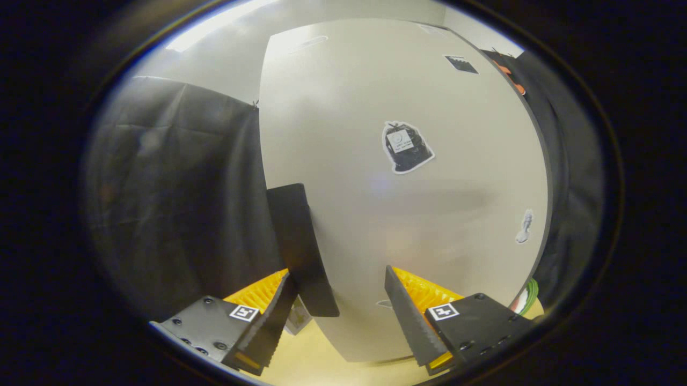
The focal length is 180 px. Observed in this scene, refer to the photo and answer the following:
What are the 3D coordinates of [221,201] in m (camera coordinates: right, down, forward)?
(-0.564, 0.007, 0.642)

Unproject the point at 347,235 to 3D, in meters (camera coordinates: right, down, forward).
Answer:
(-0.001, 0.035, 0.150)

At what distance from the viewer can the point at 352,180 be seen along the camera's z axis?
0.486 ft

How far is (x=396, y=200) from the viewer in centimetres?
14.6

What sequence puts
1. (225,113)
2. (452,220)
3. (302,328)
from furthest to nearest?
(225,113), (302,328), (452,220)

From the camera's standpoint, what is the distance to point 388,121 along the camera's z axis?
0.14m

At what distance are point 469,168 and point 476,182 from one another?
0.056ft

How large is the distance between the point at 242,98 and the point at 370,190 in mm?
1147

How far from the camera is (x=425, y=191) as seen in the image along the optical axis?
0.14 meters

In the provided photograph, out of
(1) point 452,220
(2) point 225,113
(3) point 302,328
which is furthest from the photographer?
(2) point 225,113

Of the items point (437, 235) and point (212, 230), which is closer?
point (437, 235)

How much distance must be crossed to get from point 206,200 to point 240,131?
1.573 ft

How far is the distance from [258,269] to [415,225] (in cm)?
87.1

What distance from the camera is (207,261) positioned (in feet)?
1.62

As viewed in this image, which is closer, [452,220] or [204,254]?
[452,220]

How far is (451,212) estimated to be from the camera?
141 millimetres

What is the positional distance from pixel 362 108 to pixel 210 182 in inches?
29.21

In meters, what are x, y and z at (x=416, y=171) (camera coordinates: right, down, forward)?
(0.059, -0.028, 0.143)

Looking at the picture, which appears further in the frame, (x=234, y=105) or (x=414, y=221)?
(x=234, y=105)

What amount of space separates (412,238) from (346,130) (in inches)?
4.94

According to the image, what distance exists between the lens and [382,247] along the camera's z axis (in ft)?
0.49

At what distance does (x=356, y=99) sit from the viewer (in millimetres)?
143

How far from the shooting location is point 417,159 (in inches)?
5.59
